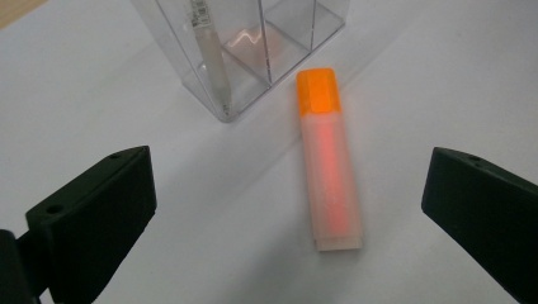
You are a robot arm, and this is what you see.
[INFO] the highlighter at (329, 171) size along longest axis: 4.4 inches
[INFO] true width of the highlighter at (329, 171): 1.0 inches
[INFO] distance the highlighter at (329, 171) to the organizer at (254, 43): 3.3 inches
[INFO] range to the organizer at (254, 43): 6.0 inches
